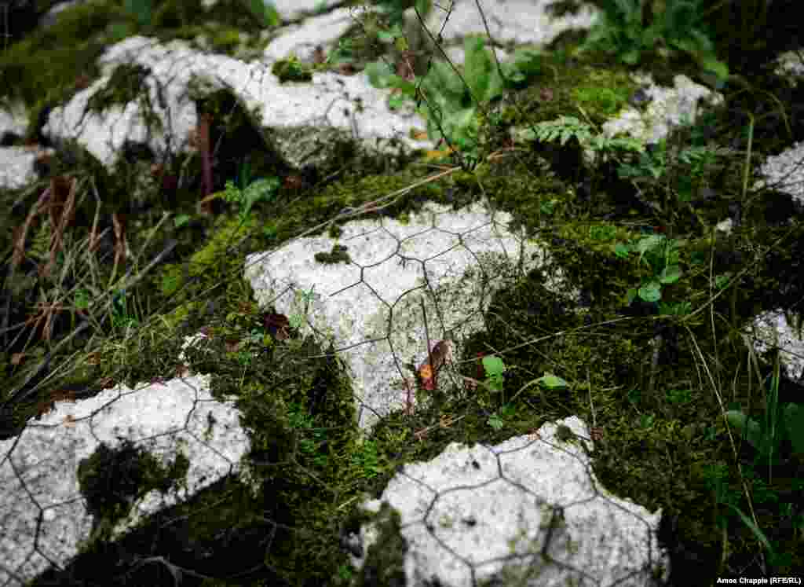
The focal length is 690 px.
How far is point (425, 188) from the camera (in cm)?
70.5
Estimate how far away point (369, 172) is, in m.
0.760
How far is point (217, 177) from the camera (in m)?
0.797
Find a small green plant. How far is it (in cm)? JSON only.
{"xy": [458, 93], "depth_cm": 76.7}
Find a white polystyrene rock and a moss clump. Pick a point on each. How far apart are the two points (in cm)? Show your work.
White polystyrene rock: pixel (253, 91), depth ≈ 78.0 cm
Moss clump: pixel (122, 482), depth ≈ 52.4 cm
Difference in the image plane ≈ 37.3 cm
Depth difference = 78.0 − 52.4 = 25.6 cm
Distance = √(difference in the image plane² + depth difference²) = √(37.3² + 25.6²) = 45.2 cm
